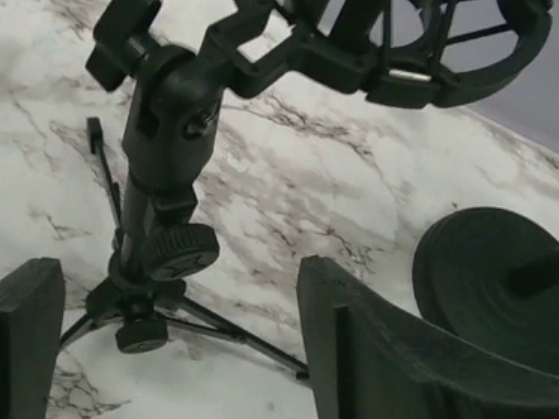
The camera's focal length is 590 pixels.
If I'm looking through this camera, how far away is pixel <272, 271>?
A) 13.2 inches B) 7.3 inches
A
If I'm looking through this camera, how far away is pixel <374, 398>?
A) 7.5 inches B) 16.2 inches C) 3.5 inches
C
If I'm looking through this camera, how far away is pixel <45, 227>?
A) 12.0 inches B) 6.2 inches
A
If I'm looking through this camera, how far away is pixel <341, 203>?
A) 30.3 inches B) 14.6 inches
B
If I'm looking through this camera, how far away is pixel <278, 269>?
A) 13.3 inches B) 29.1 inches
A
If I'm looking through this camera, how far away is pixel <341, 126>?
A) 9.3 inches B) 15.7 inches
B
